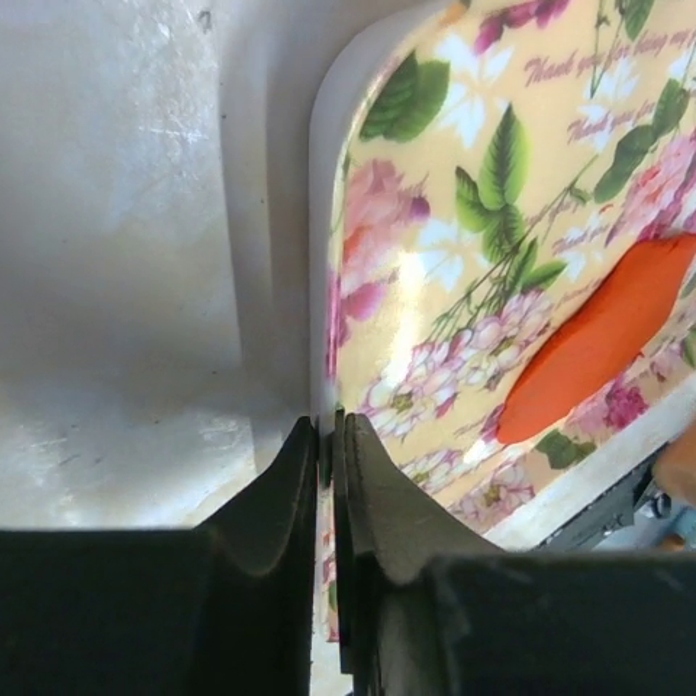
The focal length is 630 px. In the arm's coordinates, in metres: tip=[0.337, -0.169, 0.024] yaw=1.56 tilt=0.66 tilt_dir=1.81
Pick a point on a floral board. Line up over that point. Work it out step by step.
Floral board: pixel (574, 126)
Going straight down, the gripper lands at: (322, 415)
Error right in the image ≈ 0.065 m
Error up in the image ≈ 0.058 m
Image right, in the arm's axes = (cos(yaw), sin(yaw)) = (cos(1.56), sin(1.56)) = (0.011, 1.000)
Image up, in the arm's axes = (-sin(yaw), cos(yaw)) = (-1.000, 0.011)
Move = error right · image right + error up · image up = 0.065 · (0.011, 1.000) + 0.058 · (-1.000, 0.011) = (-0.057, 0.066) m
Target = tip + move = (0.337, -0.169) + (-0.057, 0.066) = (0.280, -0.103) m
Length of the move = √((-0.057)² + 0.066²) = 0.087 m
Lined up to begin with (within 0.02 m)? 0.087 ≥ 0.02, so no
